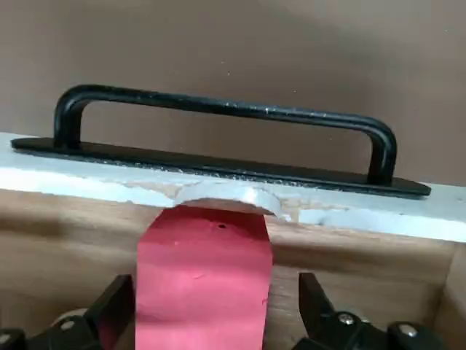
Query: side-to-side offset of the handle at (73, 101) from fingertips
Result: 0.067 m left
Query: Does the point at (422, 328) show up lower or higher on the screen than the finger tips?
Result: lower
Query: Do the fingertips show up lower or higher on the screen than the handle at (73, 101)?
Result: lower
